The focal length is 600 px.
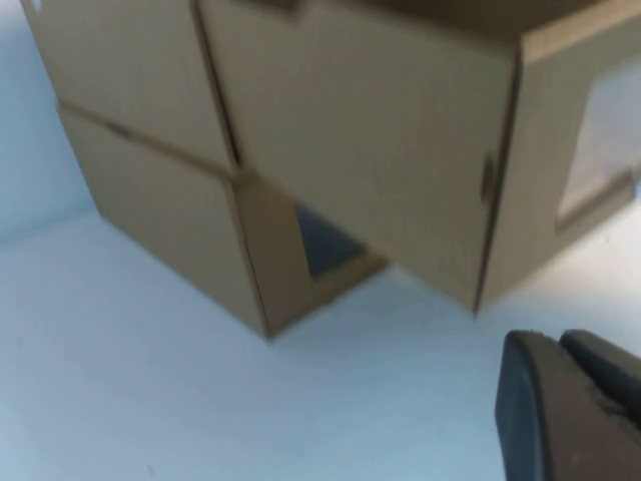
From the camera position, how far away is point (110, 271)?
0.51m

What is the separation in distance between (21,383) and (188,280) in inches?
5.29

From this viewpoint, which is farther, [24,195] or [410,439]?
[24,195]

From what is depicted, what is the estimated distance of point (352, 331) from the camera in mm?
410

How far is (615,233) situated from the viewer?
459 mm

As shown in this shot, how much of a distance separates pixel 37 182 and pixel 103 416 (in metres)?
0.31

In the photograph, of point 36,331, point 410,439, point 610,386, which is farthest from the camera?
point 36,331

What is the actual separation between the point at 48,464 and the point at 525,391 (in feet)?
1.07

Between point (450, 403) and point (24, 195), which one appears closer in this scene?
point (450, 403)

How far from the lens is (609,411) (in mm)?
85

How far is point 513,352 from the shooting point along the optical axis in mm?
109

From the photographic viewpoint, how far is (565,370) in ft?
0.31

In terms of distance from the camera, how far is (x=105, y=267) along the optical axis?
52.1 centimetres

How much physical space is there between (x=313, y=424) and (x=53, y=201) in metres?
0.39

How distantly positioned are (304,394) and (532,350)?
277mm

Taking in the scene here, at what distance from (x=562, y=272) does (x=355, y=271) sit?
146 mm

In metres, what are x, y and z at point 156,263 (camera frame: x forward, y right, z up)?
(0.514, -0.133, -0.012)

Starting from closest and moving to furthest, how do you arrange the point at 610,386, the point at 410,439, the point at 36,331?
1. the point at 610,386
2. the point at 410,439
3. the point at 36,331

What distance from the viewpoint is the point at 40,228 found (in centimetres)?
59.6

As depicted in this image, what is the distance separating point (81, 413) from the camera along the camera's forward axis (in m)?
0.38

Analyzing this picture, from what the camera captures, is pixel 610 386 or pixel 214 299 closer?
pixel 610 386

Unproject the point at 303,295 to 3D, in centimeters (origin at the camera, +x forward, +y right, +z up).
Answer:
(42.2, -0.7, -3.2)

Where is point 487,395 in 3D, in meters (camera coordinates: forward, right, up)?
(0.349, 0.099, -0.084)
